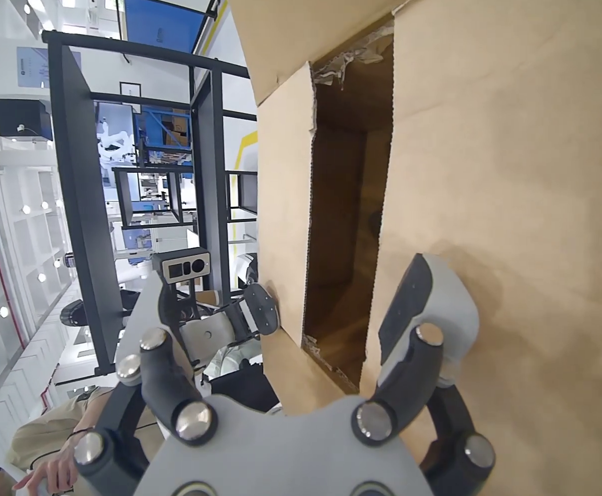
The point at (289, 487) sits 2 inches from the camera.
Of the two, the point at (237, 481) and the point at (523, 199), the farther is the point at (523, 199).
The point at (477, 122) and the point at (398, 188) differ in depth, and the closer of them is the point at (477, 122).
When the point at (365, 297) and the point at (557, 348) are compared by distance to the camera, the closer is the point at (557, 348).
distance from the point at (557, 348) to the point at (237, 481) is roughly 4 inches
